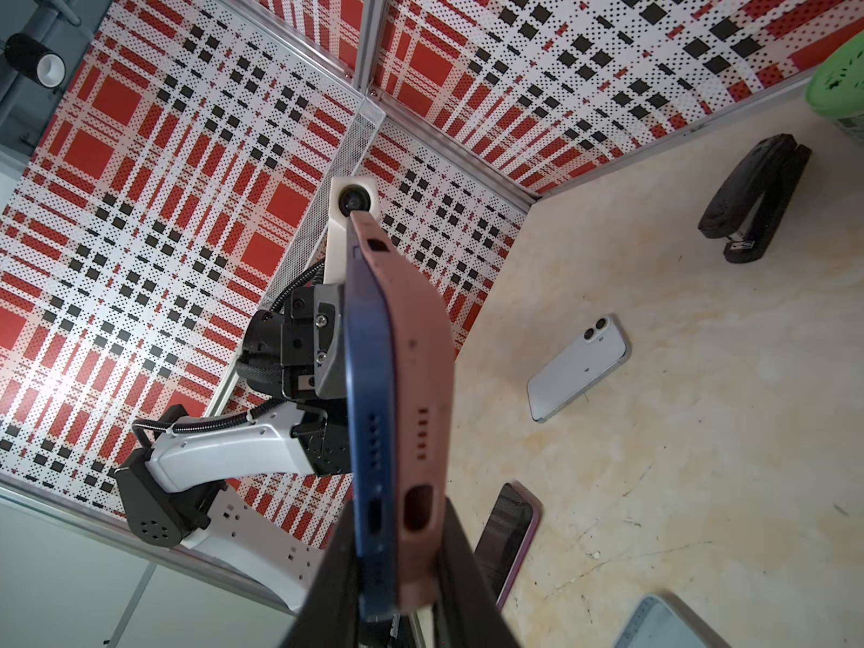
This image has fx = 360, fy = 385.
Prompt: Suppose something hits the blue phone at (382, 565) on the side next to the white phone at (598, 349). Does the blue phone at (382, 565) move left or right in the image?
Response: left

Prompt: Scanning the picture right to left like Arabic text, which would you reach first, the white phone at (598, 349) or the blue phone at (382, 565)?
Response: the white phone

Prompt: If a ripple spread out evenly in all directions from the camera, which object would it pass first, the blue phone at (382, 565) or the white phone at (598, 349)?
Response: the blue phone

